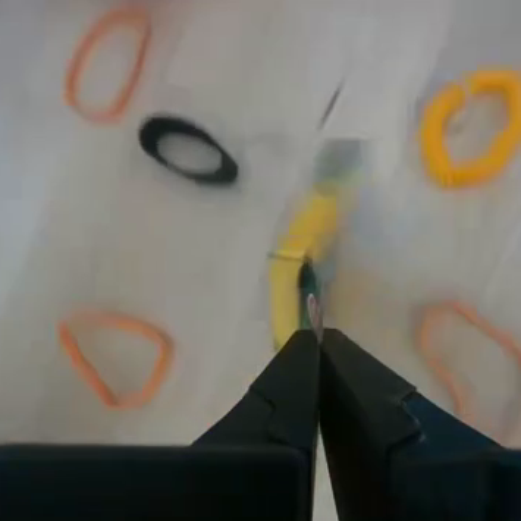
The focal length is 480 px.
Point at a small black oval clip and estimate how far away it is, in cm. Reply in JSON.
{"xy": [163, 125], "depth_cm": 25.9}
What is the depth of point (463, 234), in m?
0.218
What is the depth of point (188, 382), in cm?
24.5
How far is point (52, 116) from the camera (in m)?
0.287
